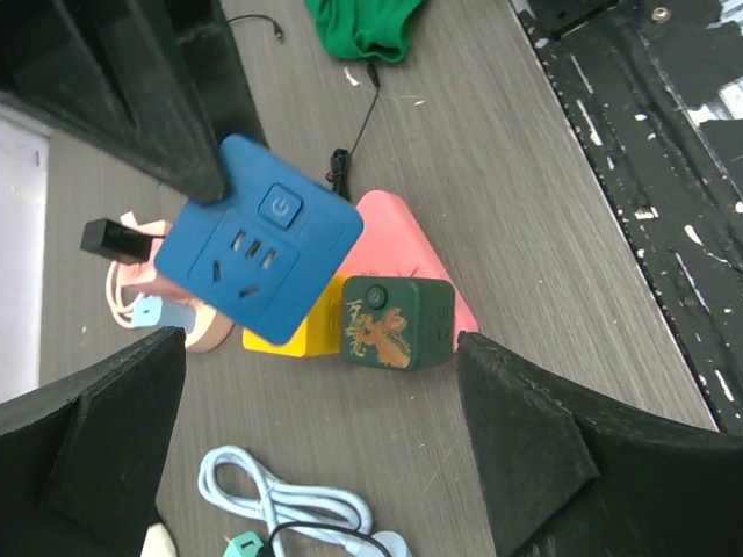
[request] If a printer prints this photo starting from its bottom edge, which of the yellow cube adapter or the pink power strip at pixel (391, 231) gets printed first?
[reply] the yellow cube adapter
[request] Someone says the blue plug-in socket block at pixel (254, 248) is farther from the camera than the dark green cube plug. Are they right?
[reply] no
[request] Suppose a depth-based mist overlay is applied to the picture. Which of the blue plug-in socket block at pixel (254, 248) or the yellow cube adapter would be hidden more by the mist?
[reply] the yellow cube adapter
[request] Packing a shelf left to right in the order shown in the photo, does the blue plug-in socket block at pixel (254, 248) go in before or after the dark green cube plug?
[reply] before
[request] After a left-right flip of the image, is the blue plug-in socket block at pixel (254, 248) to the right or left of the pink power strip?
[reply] right
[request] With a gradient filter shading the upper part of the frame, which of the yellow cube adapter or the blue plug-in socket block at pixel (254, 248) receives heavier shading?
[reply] the blue plug-in socket block
